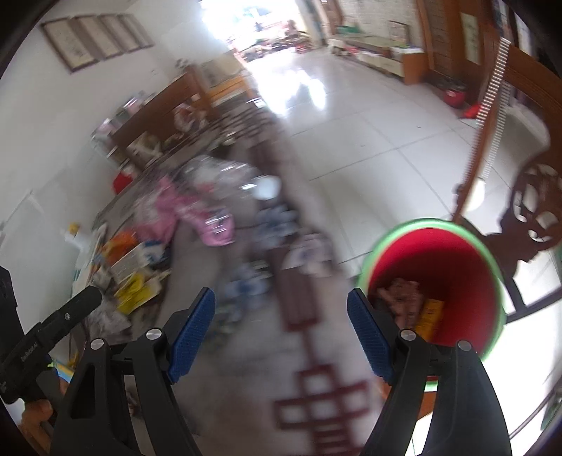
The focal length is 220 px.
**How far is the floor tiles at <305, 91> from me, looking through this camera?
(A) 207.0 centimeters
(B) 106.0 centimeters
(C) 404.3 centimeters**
A

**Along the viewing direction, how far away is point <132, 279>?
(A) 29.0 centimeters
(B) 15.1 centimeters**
A

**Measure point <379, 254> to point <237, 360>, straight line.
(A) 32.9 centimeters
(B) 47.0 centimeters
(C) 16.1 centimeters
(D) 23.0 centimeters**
D

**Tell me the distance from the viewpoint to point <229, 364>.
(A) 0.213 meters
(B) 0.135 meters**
A

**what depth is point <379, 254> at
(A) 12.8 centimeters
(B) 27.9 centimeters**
B

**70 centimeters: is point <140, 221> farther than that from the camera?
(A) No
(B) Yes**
A

